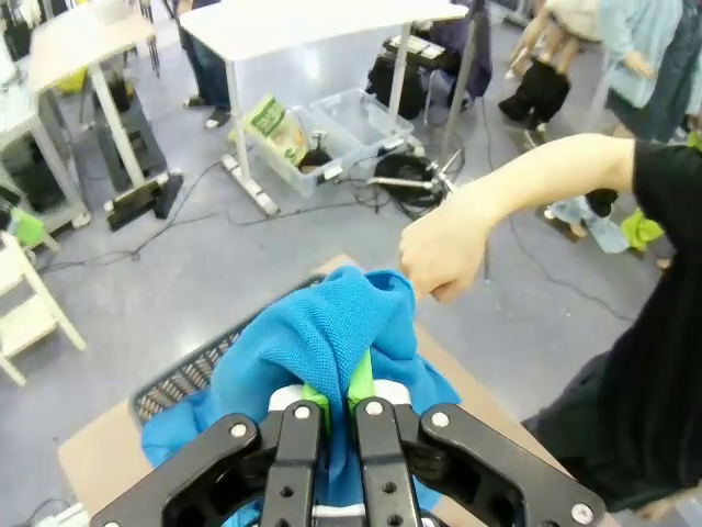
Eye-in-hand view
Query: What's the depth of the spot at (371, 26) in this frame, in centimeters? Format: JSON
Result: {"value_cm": 134.5}
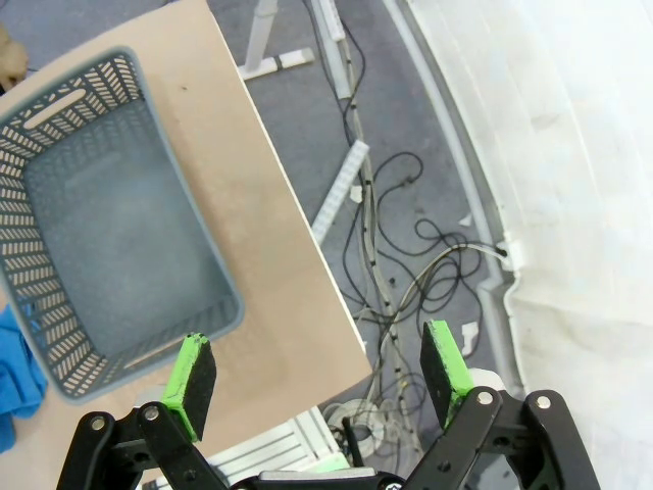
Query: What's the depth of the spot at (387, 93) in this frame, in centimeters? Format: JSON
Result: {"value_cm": 143.4}
